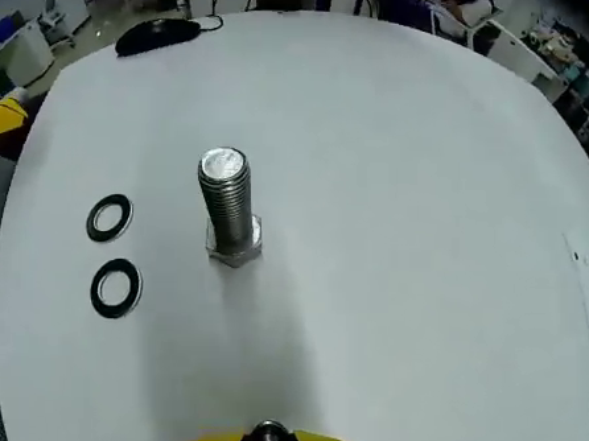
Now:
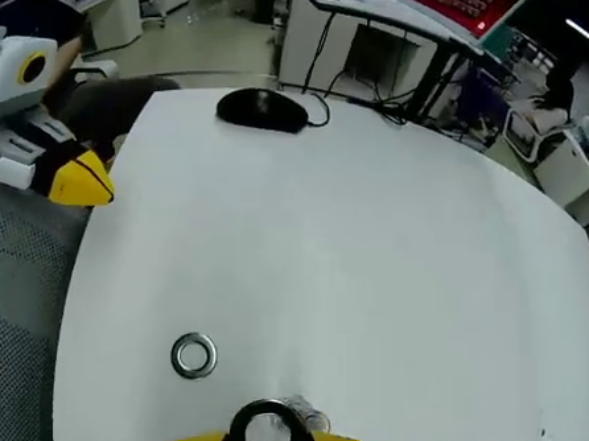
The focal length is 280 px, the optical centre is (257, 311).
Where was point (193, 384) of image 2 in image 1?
[115, 247]
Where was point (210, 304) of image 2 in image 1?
[124, 169]
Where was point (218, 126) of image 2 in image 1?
[120, 60]
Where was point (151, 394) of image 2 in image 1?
[73, 278]
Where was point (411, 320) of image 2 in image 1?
[358, 129]
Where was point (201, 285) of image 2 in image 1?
[114, 160]
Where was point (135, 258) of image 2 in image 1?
[54, 170]
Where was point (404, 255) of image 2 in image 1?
[328, 85]
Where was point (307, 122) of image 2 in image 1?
[200, 29]
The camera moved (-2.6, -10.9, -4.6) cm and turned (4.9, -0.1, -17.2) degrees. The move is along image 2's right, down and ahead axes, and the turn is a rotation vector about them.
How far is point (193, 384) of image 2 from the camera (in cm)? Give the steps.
Same point in image 1: (115, 247)
Lens distortion: too large to triangulate
Estimated depth ≈ 20.8 cm
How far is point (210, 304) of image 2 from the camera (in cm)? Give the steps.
Same point in image 1: (124, 169)
Lens distortion: too large to triangulate
Estimated depth ≈ 22.6 cm
